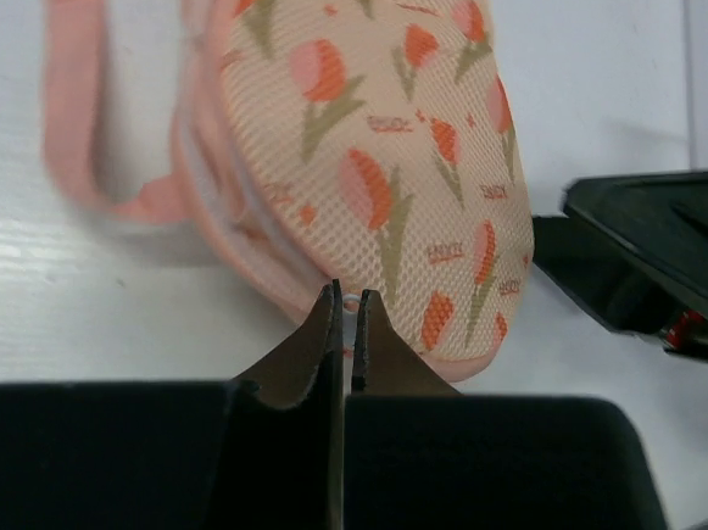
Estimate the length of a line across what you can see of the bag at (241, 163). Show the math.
Physical size: about 19.5 cm
Edges: (46, 163), (519, 163)
Apparent size = 519 - 46 = 473 px
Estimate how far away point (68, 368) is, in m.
0.17
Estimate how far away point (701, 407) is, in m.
0.36
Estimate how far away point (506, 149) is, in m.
0.22
